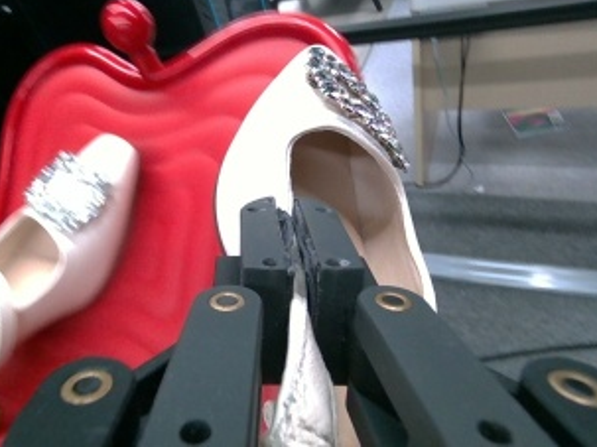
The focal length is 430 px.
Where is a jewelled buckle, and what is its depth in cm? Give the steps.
Location: (67, 191)
Endpoints: (47, 221), (87, 170)
Span in the image = √((87 − 47)² + (221 − 170)²) = 65 px
Physical span ≈ 3.7 cm
Depth = focal length × physical span ÷ span in the image = 430 × 3.7 ÷ 65 = 24.5 cm
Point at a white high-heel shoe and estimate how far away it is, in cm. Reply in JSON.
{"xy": [30, 276], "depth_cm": 28.0}
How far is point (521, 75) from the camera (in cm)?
126.0
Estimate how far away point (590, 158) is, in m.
1.52
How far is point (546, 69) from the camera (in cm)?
122.3
